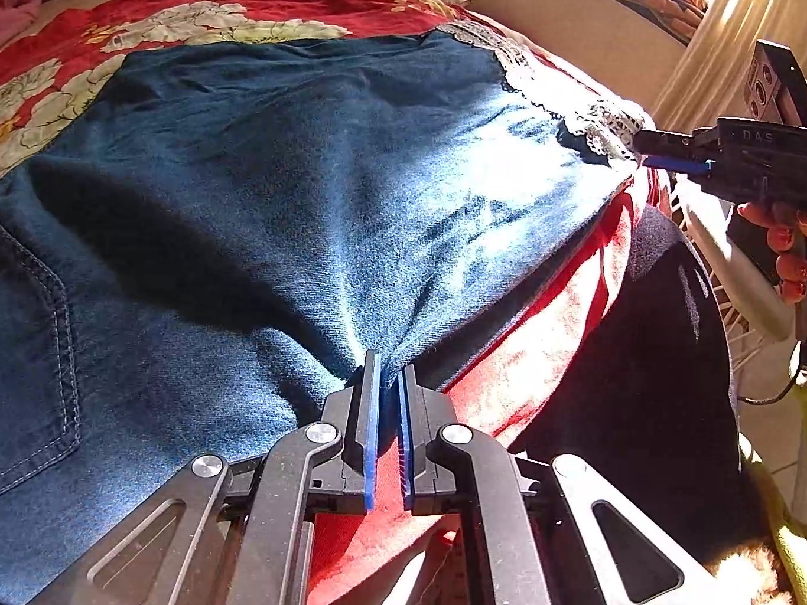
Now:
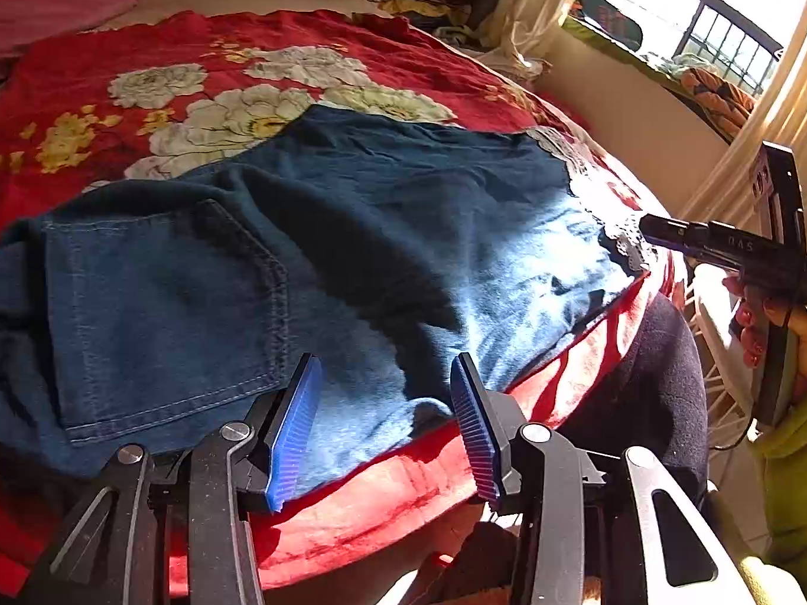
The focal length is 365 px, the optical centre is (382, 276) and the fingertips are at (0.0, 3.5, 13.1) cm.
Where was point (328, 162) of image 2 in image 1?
[147, 117]
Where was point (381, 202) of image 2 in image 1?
[200, 156]
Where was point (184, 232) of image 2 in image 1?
out of view
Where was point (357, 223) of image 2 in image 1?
[147, 198]
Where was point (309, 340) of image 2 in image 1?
[104, 377]
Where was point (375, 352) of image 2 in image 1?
[196, 380]
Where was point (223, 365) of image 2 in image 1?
[15, 431]
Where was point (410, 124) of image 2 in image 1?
[272, 44]
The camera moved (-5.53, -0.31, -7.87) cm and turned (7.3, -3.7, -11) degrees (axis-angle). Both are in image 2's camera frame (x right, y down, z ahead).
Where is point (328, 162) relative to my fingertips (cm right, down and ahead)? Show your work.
Same point in image 1: (147, 117)
Lens distortion: too large to triangulate
Depth by eye ~ 23.5 cm
Right of the camera ~ -3.6 cm
Down from the camera ~ -7.7 cm
Offset = (right, down, depth) - fingertips = (-3.6, -7.7, 23.5) - (0.0, 3.5, 13.1) = (-3.6, -11.2, 10.4) cm
If I closed now, would that point be between the fingertips? no
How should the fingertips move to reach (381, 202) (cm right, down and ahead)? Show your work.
Same point in image 1: (200, 156)
Lens distortion: too large to triangulate
Depth by eye ~ 22.6 cm
Right of the camera = (x - centre x) * depth / focal length = (381 - 382) * 22.6 / 365 = -0.1 cm
Down from the camera = (y - centre y) * depth / focal length = (202 - 276) * 22.6 / 365 = -4.6 cm
Offset = (right, down, depth) - fingertips = (-0.1, -4.6, 22.6) - (0.0, 3.5, 13.1) = (-0.1, -8.1, 9.5) cm
If I closed now, would that point be between the fingertips? no
